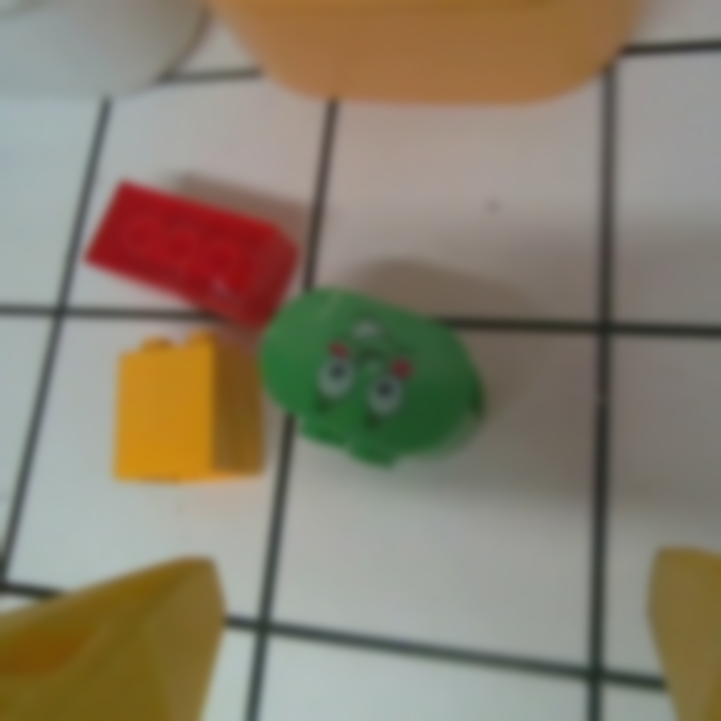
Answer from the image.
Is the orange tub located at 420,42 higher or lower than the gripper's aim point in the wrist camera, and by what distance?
Up 79mm
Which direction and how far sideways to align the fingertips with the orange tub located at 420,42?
Left 2mm
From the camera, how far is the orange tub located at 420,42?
170mm
